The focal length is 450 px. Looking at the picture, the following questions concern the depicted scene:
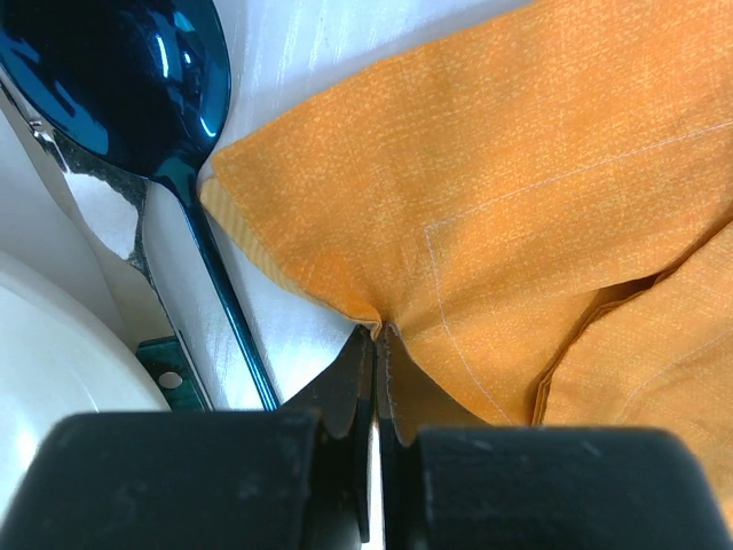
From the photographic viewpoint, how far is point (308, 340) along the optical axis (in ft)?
0.47

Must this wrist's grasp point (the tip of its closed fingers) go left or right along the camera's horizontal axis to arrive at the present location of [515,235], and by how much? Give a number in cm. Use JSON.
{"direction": "right", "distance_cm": 4.1}

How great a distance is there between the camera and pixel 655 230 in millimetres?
129

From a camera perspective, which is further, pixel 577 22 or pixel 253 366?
pixel 253 366

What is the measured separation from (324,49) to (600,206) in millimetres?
87

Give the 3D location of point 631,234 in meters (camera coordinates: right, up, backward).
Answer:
(0.076, 0.012, -0.130)

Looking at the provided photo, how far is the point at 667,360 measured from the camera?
161 mm

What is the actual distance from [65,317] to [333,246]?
0.210ft

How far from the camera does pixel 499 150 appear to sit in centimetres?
11.6

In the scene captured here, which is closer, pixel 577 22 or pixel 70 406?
pixel 577 22

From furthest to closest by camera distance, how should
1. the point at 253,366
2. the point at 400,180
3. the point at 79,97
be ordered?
1. the point at 253,366
2. the point at 400,180
3. the point at 79,97

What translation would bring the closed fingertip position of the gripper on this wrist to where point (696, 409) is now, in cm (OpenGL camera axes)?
(12.7, -3.4, -2.5)

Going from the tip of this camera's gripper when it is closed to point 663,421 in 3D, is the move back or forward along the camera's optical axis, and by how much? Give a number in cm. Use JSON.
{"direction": "forward", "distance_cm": 2.9}

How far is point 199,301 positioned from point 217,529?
4.19 inches

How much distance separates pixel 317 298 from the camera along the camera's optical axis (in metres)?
0.13

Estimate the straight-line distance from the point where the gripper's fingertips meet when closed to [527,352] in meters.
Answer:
0.05

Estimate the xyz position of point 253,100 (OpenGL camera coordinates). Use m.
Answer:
(-0.028, 0.041, -0.103)

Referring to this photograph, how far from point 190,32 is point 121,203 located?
44 mm

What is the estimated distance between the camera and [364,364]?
104mm

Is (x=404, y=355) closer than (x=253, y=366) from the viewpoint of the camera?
Yes

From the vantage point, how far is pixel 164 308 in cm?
12.6

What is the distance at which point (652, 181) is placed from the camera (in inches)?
4.91

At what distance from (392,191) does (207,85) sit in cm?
5.0

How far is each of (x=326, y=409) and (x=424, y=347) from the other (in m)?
0.07

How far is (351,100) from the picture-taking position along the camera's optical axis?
0.10 metres

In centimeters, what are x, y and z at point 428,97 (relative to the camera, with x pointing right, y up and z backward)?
(1.4, 4.3, -10.7)

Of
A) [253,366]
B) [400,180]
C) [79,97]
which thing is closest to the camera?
[79,97]
